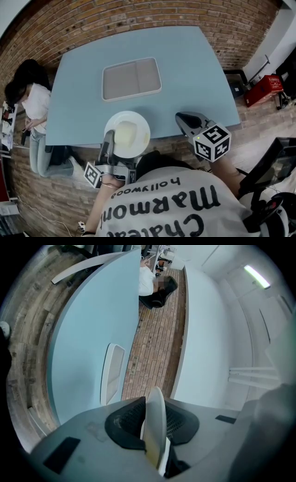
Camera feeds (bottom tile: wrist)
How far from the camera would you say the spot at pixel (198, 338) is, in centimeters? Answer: 87.4
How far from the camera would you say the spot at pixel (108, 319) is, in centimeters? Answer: 21.9
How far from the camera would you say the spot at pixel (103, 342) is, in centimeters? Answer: 23.8
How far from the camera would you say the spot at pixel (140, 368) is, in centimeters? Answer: 90.1
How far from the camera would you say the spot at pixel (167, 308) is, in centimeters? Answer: 94.1
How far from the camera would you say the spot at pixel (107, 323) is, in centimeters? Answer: 22.0
